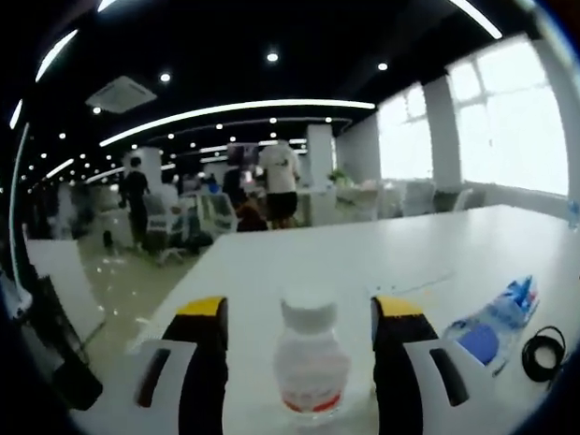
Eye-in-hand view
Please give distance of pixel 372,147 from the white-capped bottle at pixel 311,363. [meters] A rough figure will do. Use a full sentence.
Pixel 372,147 and the white-capped bottle at pixel 311,363 are 5.0 m apart.
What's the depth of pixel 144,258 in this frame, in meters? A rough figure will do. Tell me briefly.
By my estimate, pixel 144,258 is 2.6 m from the camera.
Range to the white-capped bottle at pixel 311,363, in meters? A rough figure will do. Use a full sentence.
The camera sees the white-capped bottle at pixel 311,363 at a depth of 0.1 m.
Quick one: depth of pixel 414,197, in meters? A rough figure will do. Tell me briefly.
Along the camera's viewing axis, pixel 414,197 is 2.1 m out.
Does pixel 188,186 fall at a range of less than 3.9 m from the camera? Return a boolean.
True
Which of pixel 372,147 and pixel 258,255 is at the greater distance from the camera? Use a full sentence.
Of pixel 372,147 and pixel 258,255, the more distant from the viewpoint is pixel 372,147.
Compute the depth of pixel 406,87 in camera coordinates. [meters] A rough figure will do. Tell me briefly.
Pixel 406,87 is at a depth of 2.6 m.
